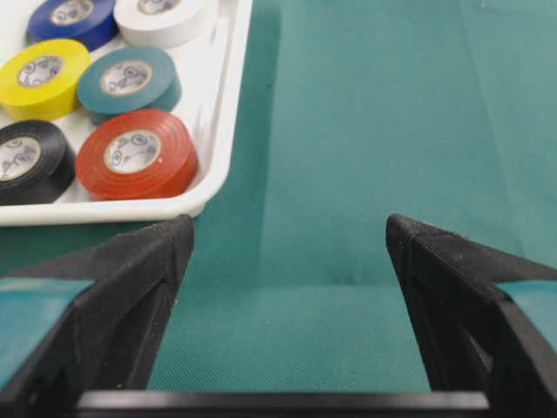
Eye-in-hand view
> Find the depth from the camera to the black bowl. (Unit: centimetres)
No black bowl in view, so I can't say.
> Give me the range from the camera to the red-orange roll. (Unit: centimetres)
It's about 37.3 centimetres away.
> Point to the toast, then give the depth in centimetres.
This photo doesn't show any toast.
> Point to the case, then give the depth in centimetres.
[212, 165], 30.6 centimetres
